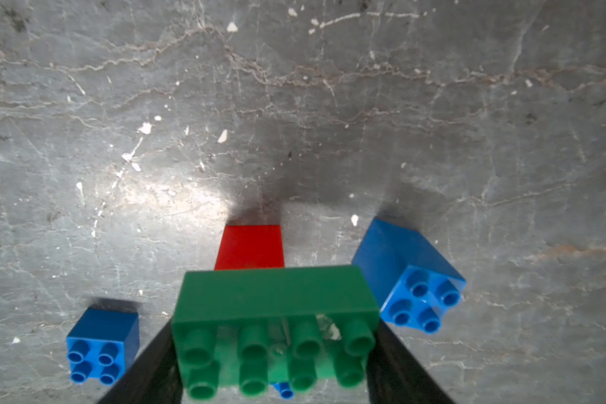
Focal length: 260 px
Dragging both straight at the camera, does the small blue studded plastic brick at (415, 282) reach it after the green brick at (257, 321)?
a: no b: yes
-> b: yes
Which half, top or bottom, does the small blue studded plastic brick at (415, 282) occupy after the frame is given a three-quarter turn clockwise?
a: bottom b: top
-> b: top
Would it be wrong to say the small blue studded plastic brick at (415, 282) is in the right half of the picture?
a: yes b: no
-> b: no
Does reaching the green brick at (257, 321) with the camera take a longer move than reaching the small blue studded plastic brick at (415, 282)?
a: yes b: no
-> b: no
